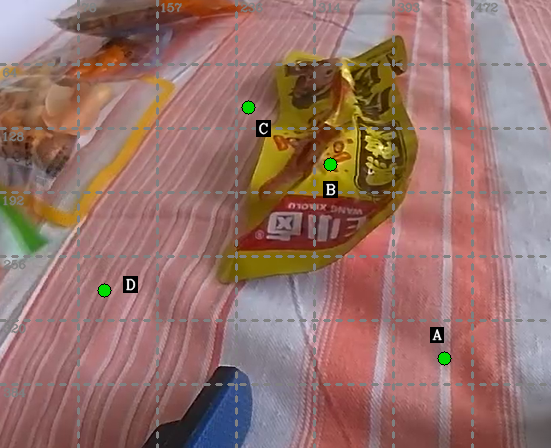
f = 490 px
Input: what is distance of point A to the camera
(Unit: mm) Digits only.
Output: 119
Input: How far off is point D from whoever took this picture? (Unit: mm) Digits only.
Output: 166
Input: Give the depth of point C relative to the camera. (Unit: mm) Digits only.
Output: 238
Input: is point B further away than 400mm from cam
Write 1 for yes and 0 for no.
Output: 0
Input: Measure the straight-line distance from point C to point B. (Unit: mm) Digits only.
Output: 88
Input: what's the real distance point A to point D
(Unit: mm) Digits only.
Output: 116
